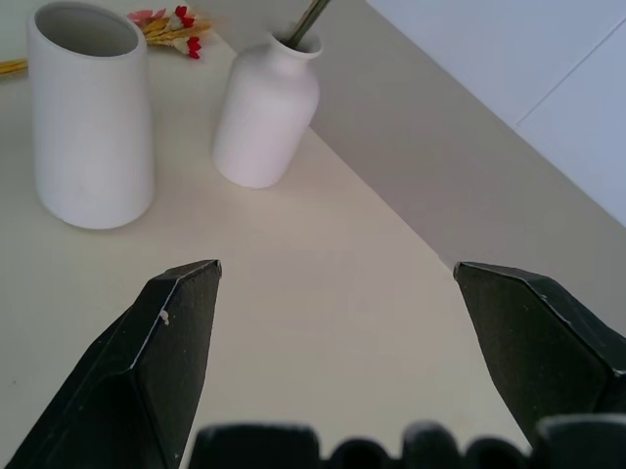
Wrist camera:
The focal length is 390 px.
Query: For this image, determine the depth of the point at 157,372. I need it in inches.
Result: About 2.5 inches
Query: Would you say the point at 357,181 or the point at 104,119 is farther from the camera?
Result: The point at 357,181
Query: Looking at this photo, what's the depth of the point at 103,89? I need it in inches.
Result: About 8.4 inches
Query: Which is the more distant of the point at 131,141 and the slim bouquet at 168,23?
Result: The slim bouquet at 168,23
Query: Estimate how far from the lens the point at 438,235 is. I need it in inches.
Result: About 19.0 inches
